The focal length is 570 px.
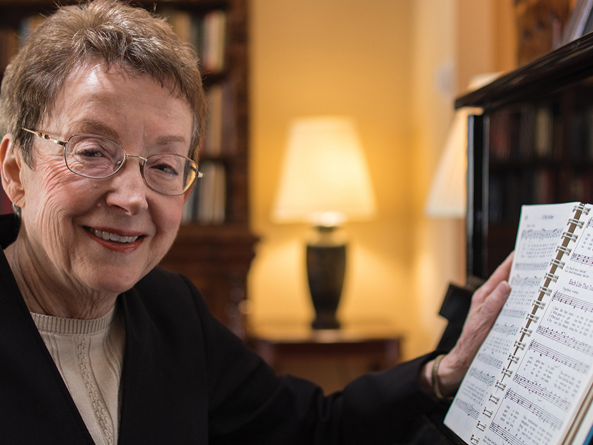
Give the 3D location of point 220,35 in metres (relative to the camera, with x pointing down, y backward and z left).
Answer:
(-0.90, -2.77, 0.37)

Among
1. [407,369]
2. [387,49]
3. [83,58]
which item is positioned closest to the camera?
[83,58]

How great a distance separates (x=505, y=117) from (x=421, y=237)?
77.6 inches

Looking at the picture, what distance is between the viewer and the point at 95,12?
87cm

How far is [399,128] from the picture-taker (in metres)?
3.15

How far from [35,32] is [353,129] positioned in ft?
6.46

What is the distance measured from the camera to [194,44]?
275 cm

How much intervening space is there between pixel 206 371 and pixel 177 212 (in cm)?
32

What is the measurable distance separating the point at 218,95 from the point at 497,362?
227 centimetres

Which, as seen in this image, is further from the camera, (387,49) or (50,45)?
(387,49)

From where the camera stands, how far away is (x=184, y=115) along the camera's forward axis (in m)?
0.90

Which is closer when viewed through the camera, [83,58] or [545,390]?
[545,390]

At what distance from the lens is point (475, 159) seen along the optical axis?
107cm

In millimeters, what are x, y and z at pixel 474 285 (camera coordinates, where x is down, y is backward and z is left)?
(107, -971, -300)

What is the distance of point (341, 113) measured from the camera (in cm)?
315

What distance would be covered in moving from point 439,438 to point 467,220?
41cm

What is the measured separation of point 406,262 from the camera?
3.17 m

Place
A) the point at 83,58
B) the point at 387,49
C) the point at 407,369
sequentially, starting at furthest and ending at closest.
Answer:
the point at 387,49 > the point at 407,369 > the point at 83,58

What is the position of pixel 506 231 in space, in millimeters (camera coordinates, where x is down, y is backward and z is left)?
(14, -962, -352)

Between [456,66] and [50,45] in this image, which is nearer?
[50,45]

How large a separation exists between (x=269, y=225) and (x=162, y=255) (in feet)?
7.15

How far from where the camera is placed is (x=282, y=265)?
3.13 meters

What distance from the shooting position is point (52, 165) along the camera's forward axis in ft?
2.68
